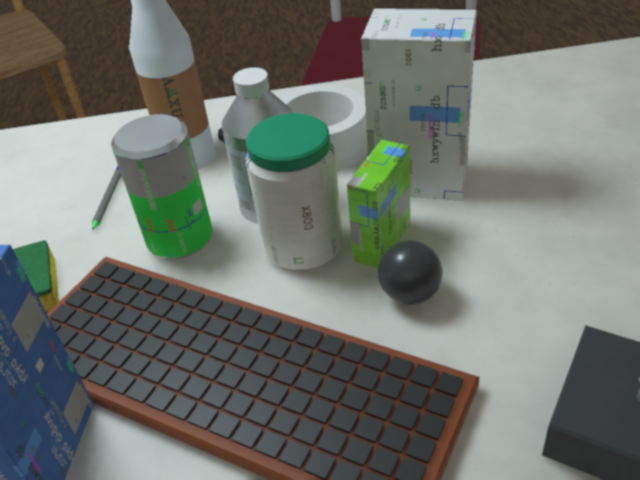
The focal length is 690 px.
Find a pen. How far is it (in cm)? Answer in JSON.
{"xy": [106, 198], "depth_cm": 72.2}
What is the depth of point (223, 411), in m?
0.502
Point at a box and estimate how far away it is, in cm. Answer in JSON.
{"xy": [379, 202], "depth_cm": 57.0}
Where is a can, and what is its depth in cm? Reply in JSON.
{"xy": [163, 185], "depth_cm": 59.3}
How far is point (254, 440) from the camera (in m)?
0.478
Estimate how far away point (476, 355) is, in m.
0.536
